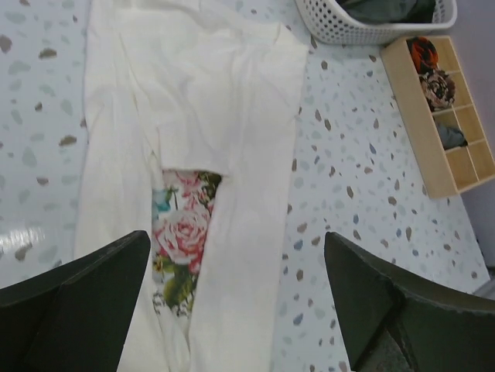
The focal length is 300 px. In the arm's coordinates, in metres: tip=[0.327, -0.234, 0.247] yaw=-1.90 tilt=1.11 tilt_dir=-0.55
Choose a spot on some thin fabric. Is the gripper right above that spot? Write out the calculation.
Thin fabric: pixel (193, 85)
Where the gripper would land: (165, 248)
Offset right in the picture ≈ 0.025 m
Offset up in the picture ≈ 0.221 m
Picture right, in the arm's axes = (cos(yaw), sin(yaw)) = (cos(-1.90), sin(-1.90)) = (-0.323, -0.946)
Picture up, in the arm's axes = (-sin(yaw), cos(yaw)) = (0.946, -0.323)
Move = offset right * picture right + offset up * picture up = 0.025 * (-0.323, -0.946) + 0.221 * (0.946, -0.323) = (0.201, -0.095) m
Goal = tip + move = (0.327, -0.234) + (0.201, -0.095) = (0.528, -0.329) m
Length of the move = sqrt(0.201^2 + (-0.095)^2) = 0.222 m
Lined up (within 0.02 m)? 0.222 >= 0.02, so no
